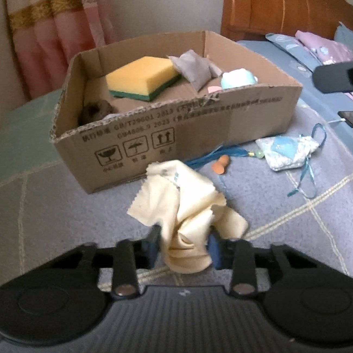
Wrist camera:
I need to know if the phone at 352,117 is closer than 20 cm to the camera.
no
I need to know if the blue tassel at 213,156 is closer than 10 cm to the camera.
no
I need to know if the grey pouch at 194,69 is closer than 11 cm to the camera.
no
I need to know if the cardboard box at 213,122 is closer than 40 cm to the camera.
yes
